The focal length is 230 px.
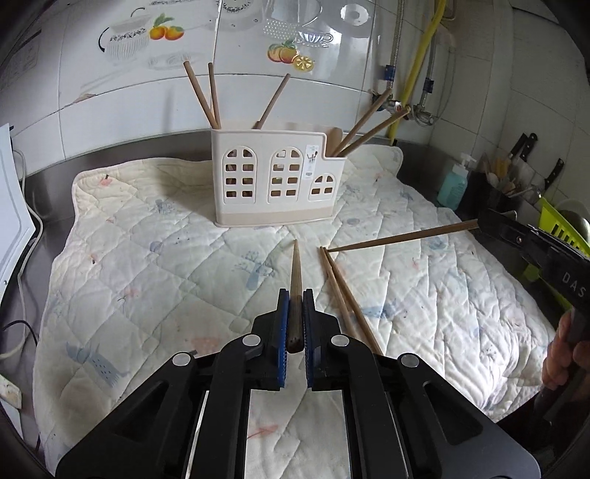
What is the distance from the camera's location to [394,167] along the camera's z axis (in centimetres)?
57.2

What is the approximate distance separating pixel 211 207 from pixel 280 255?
15.7 centimetres

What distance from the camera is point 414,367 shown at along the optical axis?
60mm

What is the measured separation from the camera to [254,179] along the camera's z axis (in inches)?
11.39

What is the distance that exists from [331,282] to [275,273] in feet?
0.219

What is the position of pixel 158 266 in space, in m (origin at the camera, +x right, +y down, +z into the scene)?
(-0.170, 0.035, 0.241)

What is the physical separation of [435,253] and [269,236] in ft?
0.900

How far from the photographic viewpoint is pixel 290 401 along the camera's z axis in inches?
5.96

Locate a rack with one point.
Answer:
(492, 198)

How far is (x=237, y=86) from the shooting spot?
0.344 m

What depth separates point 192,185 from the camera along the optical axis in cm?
38.9

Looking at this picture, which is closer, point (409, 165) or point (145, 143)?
point (145, 143)

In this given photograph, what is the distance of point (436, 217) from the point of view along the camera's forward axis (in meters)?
0.439

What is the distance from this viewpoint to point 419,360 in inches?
2.47

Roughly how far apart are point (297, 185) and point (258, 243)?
3.85 inches

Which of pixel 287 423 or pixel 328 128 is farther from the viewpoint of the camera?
pixel 328 128

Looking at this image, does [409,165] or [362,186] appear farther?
[409,165]

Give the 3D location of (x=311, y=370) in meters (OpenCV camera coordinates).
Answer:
(0.005, 0.046, 0.069)
